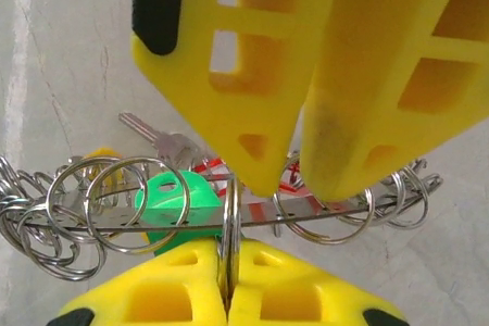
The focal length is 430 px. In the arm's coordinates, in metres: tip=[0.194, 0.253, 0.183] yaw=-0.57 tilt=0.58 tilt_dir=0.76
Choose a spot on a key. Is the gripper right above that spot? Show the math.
Key: pixel (176, 150)
Going straight down, the gripper lands at: (182, 190)
Error right in the image ≈ -0.003 m
Error up in the image ≈ 0.024 m
Image right, in the arm's axes = (cos(yaw), sin(yaw)) = (cos(-0.57), sin(-0.57)) = (0.842, -0.540)
Image up, in the arm's axes = (-sin(yaw), cos(yaw)) = (0.540, 0.842)
Move = error right × image right + error up × image up = -0.003 × (0.842, -0.540) + 0.024 × (0.540, 0.842) = (0.010, 0.022) m
New position = tip + move = (0.194, 0.253) + (0.010, 0.022) = (0.204, 0.275) m
Distance to move = √(0.010² + 0.022²) = 0.024 m
Lined up (within 0.02 m)? 0.024 ≥ 0.02, so no
